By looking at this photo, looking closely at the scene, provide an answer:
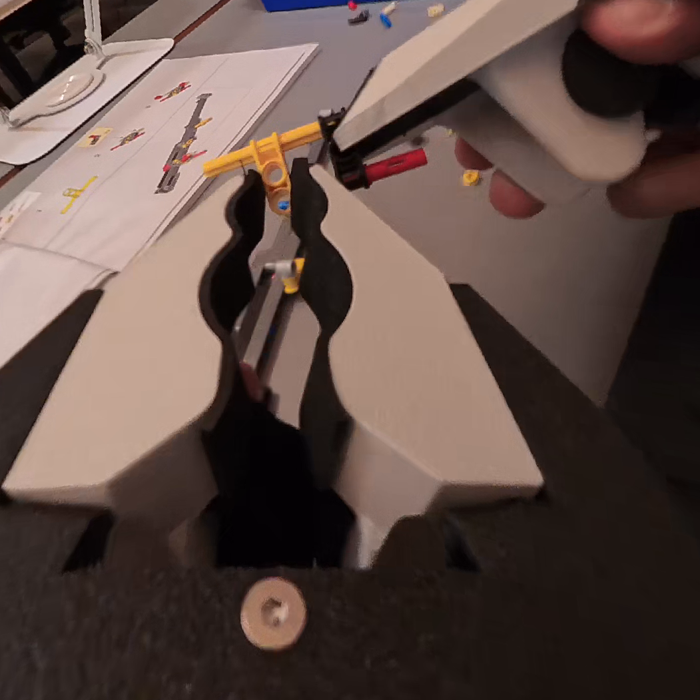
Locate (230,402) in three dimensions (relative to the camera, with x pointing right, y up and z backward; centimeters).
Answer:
(-1.7, -0.7, -7.7)

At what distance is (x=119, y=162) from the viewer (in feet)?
1.263

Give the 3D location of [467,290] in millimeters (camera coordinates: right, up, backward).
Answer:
(21, 12, -101)

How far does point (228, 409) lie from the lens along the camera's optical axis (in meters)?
0.076

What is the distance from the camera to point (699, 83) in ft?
0.442

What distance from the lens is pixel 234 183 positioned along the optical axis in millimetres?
119

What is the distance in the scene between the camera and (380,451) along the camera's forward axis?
0.074 m

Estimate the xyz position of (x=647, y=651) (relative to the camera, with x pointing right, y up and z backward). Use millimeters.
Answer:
(27, -27, -61)

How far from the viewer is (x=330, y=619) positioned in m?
0.056

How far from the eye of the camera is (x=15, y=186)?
428 mm

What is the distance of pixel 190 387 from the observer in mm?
77

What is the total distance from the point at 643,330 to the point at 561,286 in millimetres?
41

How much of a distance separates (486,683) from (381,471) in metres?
0.024

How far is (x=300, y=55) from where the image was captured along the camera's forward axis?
0.404 metres
